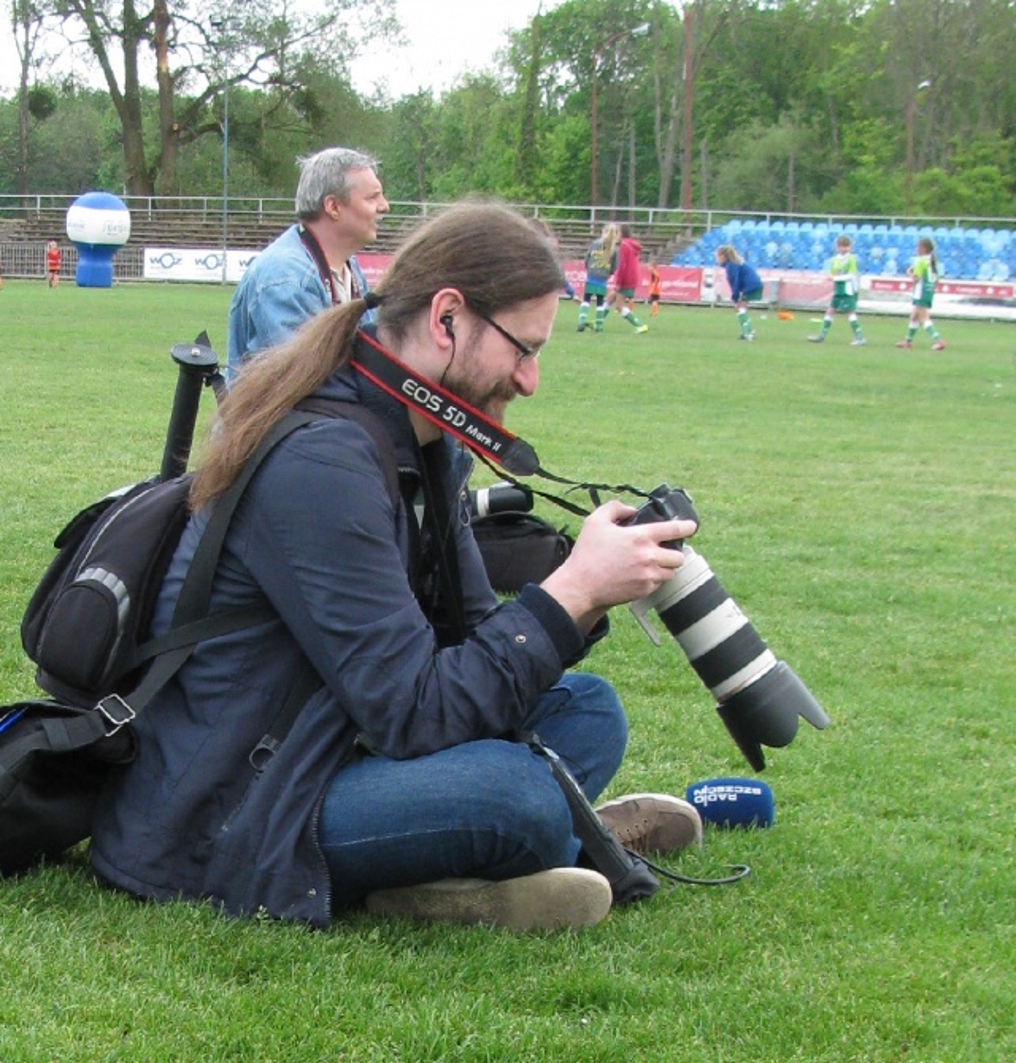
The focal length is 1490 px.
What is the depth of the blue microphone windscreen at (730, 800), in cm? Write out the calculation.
Endpoints: (686, 799), (774, 799)
Physical span ≈ 21.8 cm
Apparent span = 774 - 686 = 88 px
Distance from the camera = focal length · physical span / apparent span = 1490 · 21.8 / 88 = 369.1 cm
